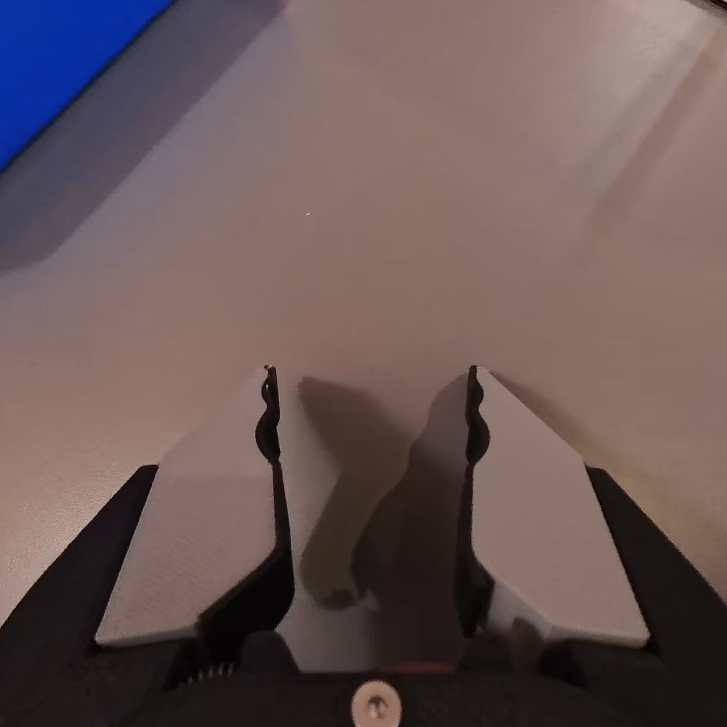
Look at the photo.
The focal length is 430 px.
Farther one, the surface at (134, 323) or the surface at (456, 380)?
The surface at (134, 323).
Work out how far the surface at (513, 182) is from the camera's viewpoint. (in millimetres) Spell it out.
One hundred eighty-five millimetres.
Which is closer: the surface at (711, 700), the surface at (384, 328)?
The surface at (711, 700).
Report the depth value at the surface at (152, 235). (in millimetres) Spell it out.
Two hundred one millimetres.
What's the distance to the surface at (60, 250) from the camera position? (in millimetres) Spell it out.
Two hundred six millimetres.
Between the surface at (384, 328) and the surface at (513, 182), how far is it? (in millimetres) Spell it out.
Eighty-two millimetres.
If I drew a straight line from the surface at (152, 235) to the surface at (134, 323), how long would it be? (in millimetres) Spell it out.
Forty-three millimetres.
